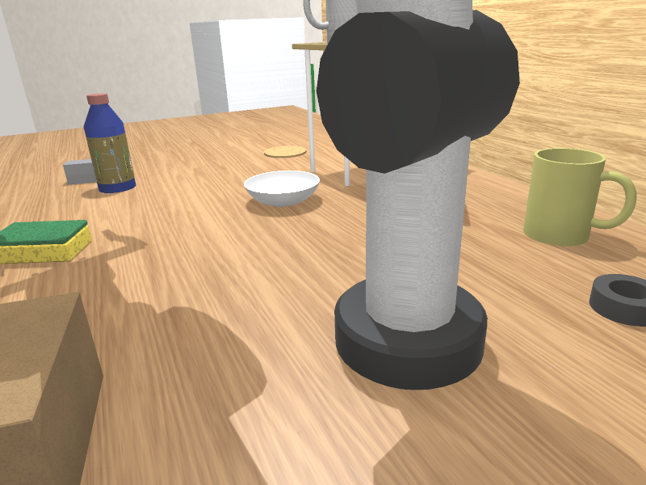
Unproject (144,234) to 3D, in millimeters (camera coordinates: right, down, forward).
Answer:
(-228, -10, 613)

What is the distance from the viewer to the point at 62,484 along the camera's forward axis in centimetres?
25.0

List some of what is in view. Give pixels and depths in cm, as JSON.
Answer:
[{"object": "mug", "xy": [570, 196], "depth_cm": 51.6}, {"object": "sponge", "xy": [43, 241], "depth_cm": 53.7}, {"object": "coaster", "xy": [285, 151], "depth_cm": 97.0}]

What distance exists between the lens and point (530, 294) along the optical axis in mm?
449

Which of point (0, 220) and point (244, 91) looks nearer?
point (0, 220)

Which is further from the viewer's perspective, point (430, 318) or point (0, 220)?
point (0, 220)

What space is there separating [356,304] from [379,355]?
0.058m

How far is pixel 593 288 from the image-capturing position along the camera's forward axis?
42.3 cm

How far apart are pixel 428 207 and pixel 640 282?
252 millimetres

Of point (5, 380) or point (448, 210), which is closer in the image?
point (5, 380)

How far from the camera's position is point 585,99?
746mm

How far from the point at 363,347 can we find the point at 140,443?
0.157 metres

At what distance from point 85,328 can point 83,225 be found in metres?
0.286

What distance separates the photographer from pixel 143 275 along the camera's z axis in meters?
0.512

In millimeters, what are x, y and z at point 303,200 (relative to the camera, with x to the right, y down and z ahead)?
(-28, -59, 685)

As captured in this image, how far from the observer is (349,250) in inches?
21.57

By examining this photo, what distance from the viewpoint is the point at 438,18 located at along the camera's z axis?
0.263 metres

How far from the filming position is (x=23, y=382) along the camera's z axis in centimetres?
24.8
